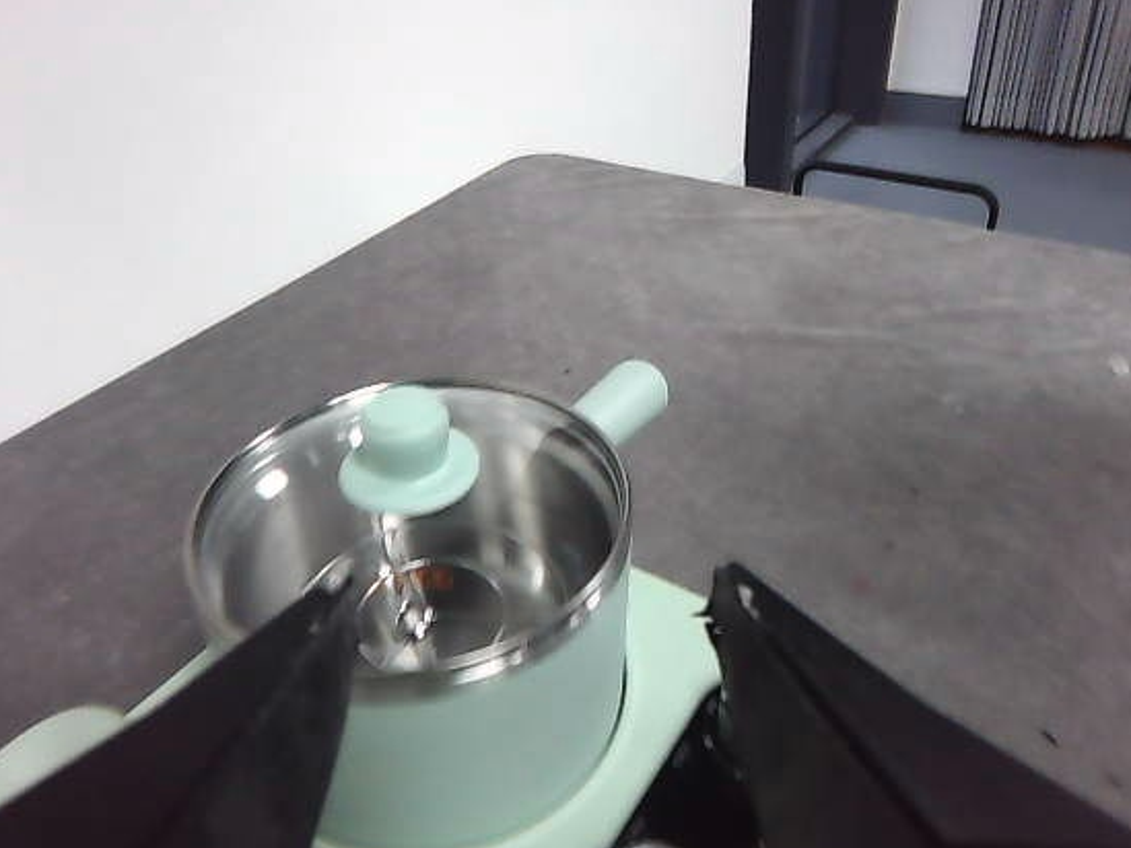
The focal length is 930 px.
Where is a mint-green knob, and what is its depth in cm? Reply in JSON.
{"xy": [410, 464], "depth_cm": 31.6}
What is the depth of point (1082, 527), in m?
0.512
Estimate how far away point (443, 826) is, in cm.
31.5
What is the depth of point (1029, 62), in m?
2.894
